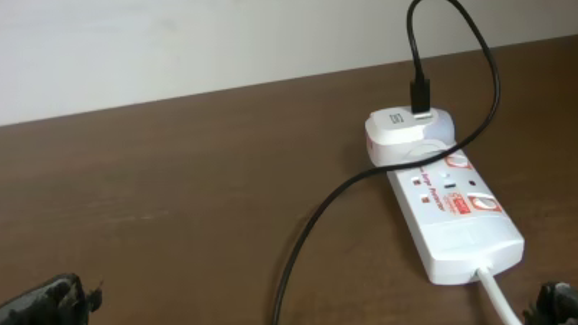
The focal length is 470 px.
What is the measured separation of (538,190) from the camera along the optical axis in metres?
0.367

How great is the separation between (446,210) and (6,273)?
1.111ft

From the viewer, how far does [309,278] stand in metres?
0.329

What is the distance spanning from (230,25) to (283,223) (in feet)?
1.003

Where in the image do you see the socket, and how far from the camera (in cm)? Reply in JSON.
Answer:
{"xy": [455, 210], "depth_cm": 32.3}

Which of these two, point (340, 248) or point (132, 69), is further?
point (132, 69)

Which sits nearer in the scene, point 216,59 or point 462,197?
point 462,197

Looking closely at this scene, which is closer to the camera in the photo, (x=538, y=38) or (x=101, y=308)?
(x=101, y=308)

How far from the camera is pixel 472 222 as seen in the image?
12.28 inches

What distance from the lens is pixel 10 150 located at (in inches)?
22.15

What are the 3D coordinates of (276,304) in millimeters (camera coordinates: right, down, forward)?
(-7, 92, 312)

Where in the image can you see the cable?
[282, 286]

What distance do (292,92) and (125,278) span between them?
315 mm

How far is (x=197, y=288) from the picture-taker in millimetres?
337

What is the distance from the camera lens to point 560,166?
389mm

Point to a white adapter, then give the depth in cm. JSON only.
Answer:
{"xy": [397, 131], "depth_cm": 36.5}

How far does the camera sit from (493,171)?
1.295ft

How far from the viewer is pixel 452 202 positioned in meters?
0.331

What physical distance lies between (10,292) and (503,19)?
0.621 meters

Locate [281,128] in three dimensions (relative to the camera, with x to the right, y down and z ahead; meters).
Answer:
(-0.008, -0.038, 0.512)
